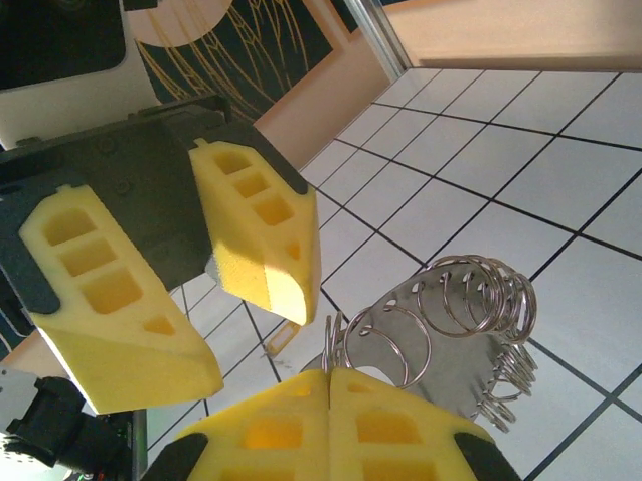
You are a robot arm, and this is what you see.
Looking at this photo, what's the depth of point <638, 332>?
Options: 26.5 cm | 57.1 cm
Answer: 26.5 cm
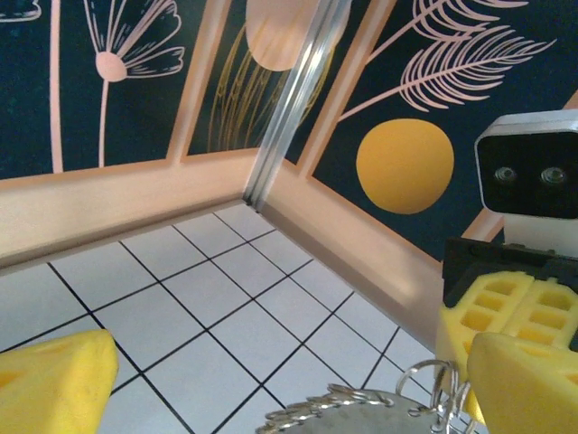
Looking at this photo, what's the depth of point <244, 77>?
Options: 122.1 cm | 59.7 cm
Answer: 59.7 cm
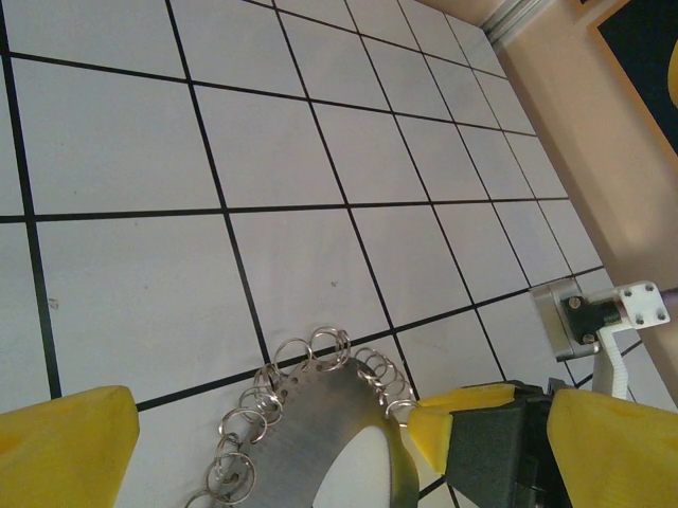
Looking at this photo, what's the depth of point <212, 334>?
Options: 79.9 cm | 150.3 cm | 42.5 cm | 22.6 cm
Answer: 22.6 cm
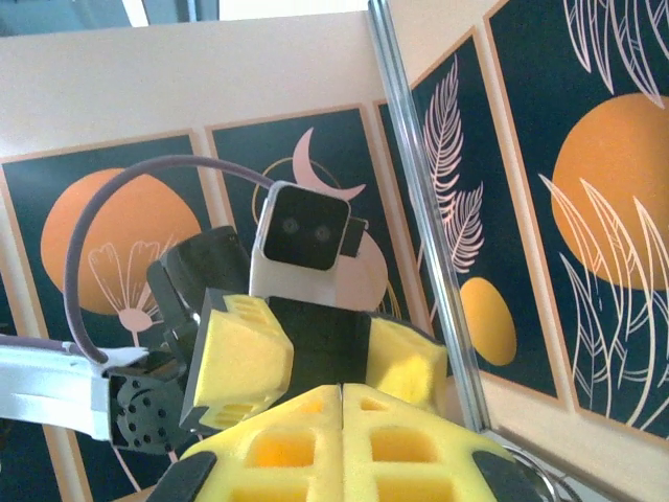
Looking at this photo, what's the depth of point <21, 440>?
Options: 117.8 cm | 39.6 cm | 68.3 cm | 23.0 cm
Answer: 68.3 cm
